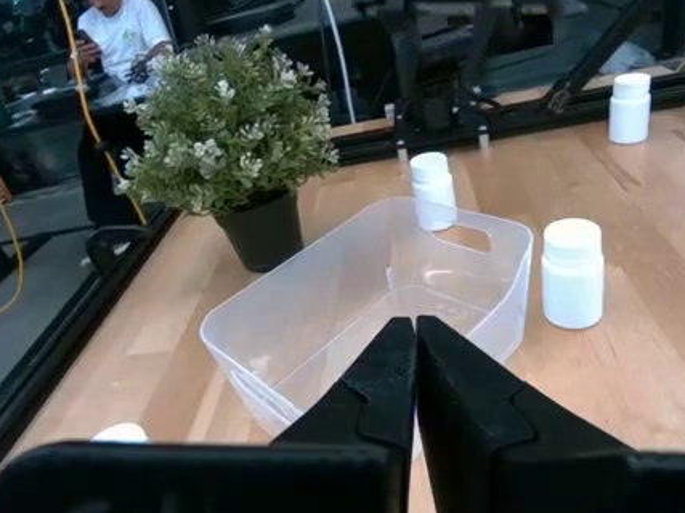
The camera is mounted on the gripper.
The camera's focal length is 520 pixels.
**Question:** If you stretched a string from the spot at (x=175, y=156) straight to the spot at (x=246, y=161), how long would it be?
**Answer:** about 56 mm

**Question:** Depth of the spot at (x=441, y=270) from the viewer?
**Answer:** about 418 mm

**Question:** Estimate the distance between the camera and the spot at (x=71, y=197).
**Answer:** about 3350 mm

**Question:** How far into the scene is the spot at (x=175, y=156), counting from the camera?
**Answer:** about 405 mm

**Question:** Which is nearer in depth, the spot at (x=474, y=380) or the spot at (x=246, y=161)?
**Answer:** the spot at (x=474, y=380)

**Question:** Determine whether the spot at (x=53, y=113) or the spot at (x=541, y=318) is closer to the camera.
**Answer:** the spot at (x=541, y=318)

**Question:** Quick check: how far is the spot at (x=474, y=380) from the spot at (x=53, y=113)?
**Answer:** about 2246 mm

